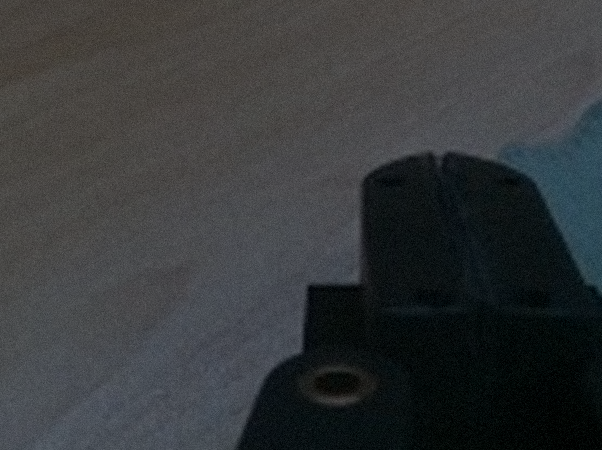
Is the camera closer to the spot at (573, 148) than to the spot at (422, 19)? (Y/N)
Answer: Y.
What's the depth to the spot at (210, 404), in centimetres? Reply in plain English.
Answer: It's 14.5 centimeters away.
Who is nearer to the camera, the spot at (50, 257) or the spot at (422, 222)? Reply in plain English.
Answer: Pretty sure it's the spot at (422, 222).
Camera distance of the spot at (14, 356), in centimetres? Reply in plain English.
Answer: Estimated at 15.1 centimeters.
